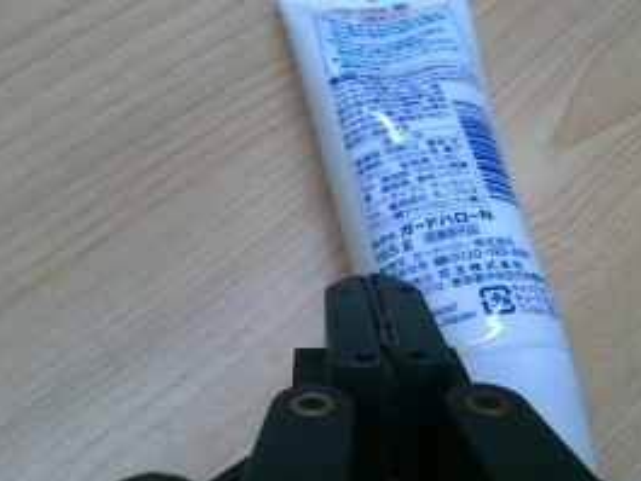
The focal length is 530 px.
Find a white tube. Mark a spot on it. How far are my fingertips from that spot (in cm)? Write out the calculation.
Where the fingertips would meet: pixel (359, 299), depth ≈ 11.2 cm
White tube: pixel (385, 54), depth ≈ 14.1 cm
Forward = object depth - fingertip depth = 14.1 - 11.2 = 2.9 cm
Right of the fingertips ≈ 1.0 cm
Down from the fingertips ≈ -6.5 cm
Total distance = sqrt(forward^2 + right^2 + down^2) = sqrt(2.9^2 + 1.0^2 + (-6.5)^2) = 7.2 cm
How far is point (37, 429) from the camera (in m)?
0.126
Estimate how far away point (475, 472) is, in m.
0.062
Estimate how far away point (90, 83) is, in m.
0.158
